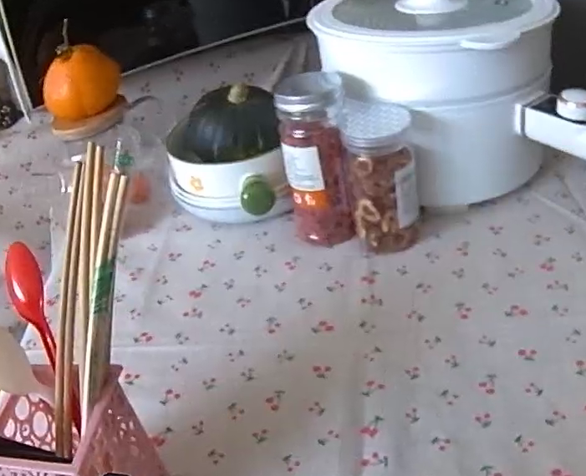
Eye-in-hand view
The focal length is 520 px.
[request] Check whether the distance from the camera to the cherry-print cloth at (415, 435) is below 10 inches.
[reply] No
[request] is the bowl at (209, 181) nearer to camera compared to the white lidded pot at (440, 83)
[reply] No
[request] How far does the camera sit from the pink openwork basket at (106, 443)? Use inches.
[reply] 12.7 inches
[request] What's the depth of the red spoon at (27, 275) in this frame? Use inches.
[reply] 13.1 inches
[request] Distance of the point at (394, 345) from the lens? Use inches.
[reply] 18.0 inches
